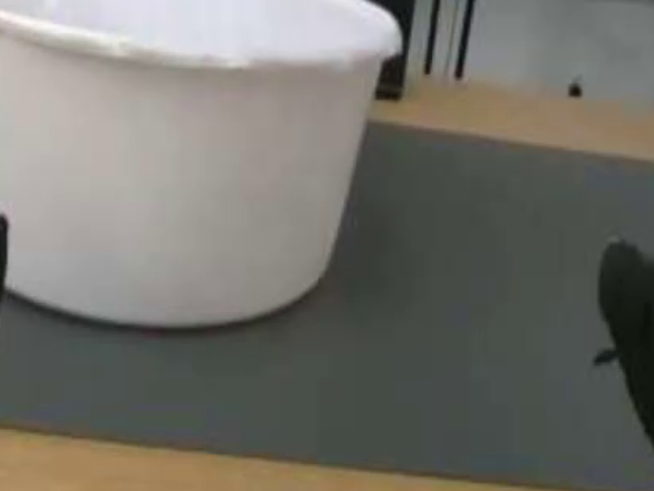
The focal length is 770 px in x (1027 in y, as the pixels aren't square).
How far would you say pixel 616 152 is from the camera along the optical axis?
67.9 cm

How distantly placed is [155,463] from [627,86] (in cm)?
329.3

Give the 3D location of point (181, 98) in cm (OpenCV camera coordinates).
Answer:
(-5.0, -3.8, 25.9)

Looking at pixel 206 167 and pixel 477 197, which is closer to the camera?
pixel 206 167

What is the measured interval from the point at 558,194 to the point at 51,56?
394mm

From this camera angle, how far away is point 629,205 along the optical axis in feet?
1.845

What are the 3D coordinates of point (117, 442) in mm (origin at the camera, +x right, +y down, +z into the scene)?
(-69, 49, 247)

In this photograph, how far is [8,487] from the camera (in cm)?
22.2

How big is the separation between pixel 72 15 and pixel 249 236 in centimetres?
20.3

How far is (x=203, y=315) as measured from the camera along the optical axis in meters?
0.304

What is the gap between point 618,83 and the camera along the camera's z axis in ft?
10.598

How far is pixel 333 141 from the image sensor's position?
12.22 inches

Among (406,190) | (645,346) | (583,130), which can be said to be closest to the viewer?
(645,346)

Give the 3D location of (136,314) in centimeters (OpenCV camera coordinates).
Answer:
(-7.4, 2.0, 29.3)

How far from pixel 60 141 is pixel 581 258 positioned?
12.18 inches

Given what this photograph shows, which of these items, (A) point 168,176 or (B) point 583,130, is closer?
(A) point 168,176

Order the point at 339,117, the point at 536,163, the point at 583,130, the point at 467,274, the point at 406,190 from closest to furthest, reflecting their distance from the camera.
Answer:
the point at 339,117
the point at 467,274
the point at 406,190
the point at 536,163
the point at 583,130

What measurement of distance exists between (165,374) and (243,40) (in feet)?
0.674

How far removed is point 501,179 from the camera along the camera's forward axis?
0.552 m

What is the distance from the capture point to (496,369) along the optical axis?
0.331 meters

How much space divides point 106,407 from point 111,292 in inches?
1.60

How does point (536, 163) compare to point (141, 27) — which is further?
point (536, 163)

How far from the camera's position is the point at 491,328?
0.364m
